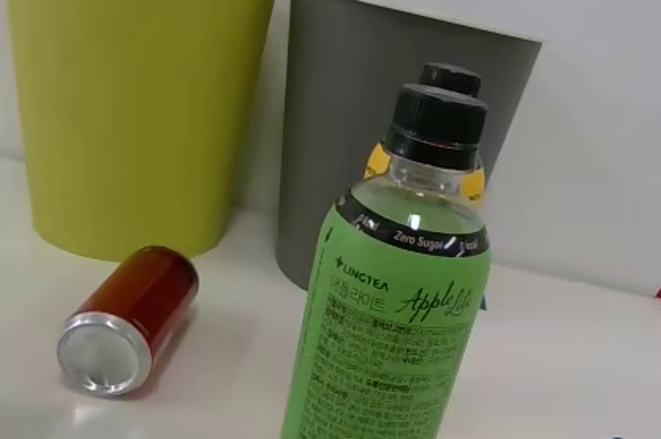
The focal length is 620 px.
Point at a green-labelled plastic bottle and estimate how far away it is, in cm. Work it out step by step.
Location: (392, 360)
Endpoints: (303, 310), (465, 346)
Span in the image = √((465 - 303)² + (346 - 310)²) = 166 px
Physical span ≈ 6.0 cm
Depth = focal length · physical span / span in the image = 620 · 6.0 / 166 = 22.4 cm
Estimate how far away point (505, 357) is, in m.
0.489
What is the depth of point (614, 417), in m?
0.445
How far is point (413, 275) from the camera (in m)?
0.196
